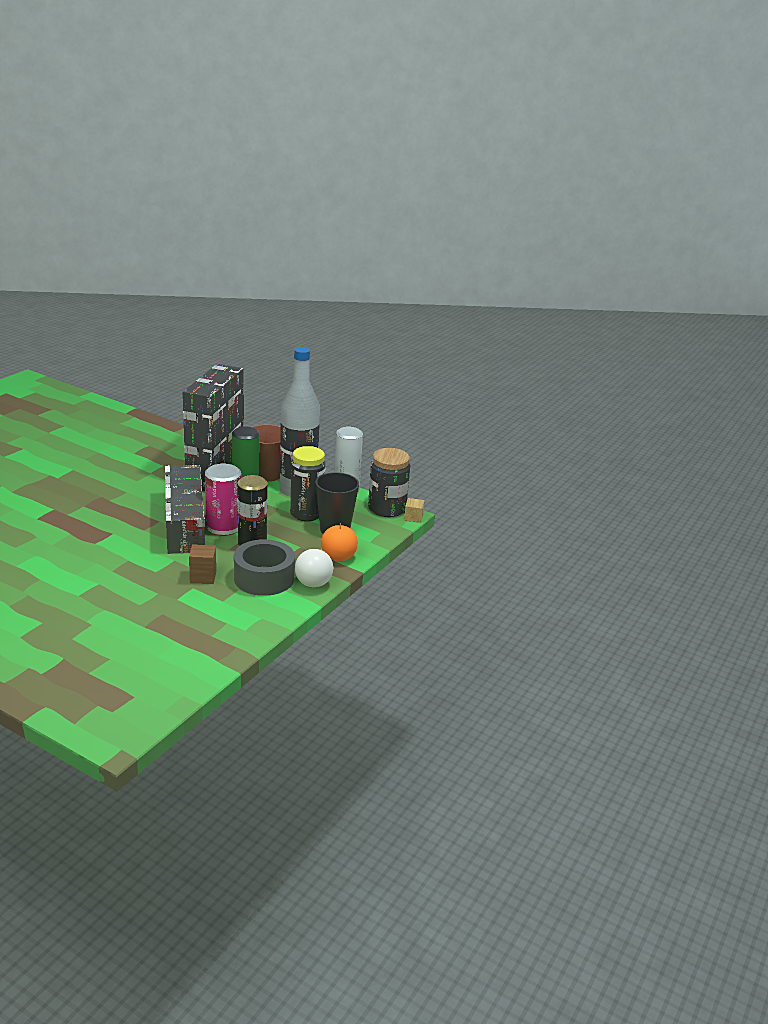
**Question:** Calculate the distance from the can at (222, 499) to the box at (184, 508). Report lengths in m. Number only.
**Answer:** 0.07

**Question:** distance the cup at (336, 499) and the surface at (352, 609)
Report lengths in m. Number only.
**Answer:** 1.04

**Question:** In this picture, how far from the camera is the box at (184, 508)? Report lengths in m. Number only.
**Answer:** 1.82

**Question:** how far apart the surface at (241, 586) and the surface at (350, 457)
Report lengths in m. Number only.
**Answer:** 0.40

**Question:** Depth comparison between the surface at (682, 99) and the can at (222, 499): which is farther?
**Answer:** surface at (682, 99)

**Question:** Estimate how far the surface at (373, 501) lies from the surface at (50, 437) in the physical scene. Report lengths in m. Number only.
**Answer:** 0.75

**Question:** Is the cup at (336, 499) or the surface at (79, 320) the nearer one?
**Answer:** cup at (336, 499)

